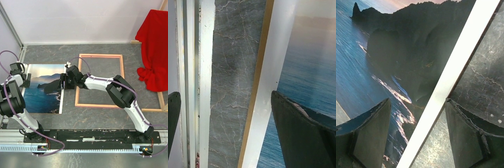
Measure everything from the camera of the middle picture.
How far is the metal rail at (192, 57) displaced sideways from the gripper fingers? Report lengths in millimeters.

43 left

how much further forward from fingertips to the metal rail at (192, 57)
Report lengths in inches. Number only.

2.9

